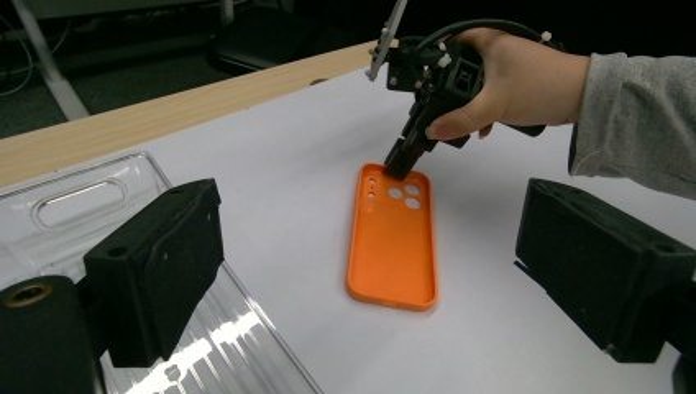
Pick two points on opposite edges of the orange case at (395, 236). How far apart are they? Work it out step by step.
Actual size: about 7.6 cm
Endpoints: (353, 232), (434, 241)
Apparent size = sqrt((434 - 353)^2 + (241 - 232)^2) = 81 px
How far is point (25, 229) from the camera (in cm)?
23.8
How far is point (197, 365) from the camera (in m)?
0.23
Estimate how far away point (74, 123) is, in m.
0.39
